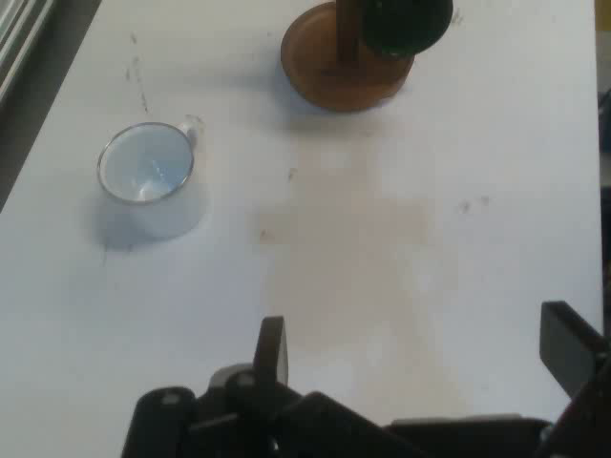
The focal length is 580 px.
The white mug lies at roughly 58.7 cm from the camera.
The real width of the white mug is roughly 9.1 cm.
